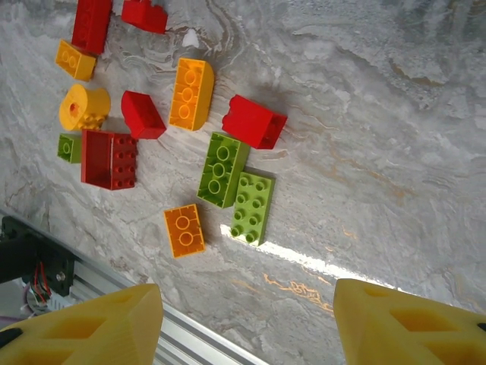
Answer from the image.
In image coordinates, is the darker six-stud brick near [222, 169] located right or left of the small square brick near [74, 59]?
Answer:
right
Check this for me: is the light green brick near [252, 207] narrower than 2 cm? True or false?
Answer:
false
relative to the small green brick near [70, 147], is the light green brick near [252, 207] left or right in the picture?
Answer:
right
Using the red wedge as the anchor, say whether the small green brick near [70, 147] is right or left of it in the image.
Answer:
left
To reach the long round-ended brick near [191, 93], does the small square brick near [74, 59] need to go left or right, judging by the image?
Answer:
right
To land on the light green brick near [252, 207], should the long round-ended brick near [191, 93] move up or down on screen?
Answer:
down
